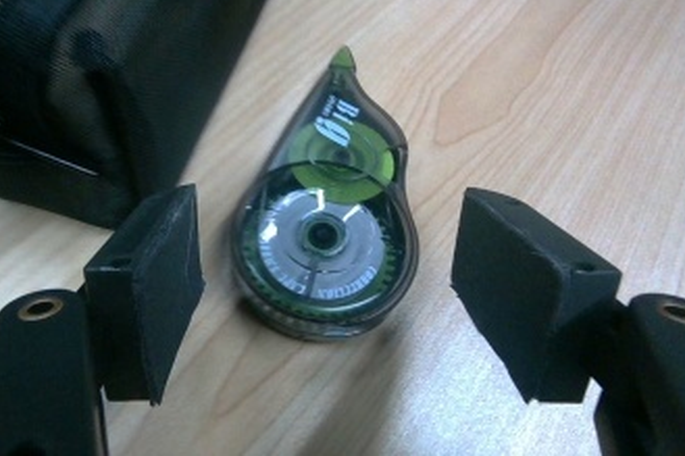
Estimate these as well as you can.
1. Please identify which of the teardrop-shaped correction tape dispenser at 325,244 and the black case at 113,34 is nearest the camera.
Going with the black case.
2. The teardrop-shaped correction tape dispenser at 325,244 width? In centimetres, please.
About 5 cm.
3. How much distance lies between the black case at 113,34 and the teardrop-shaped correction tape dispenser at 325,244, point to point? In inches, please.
That's roughly 3 in.
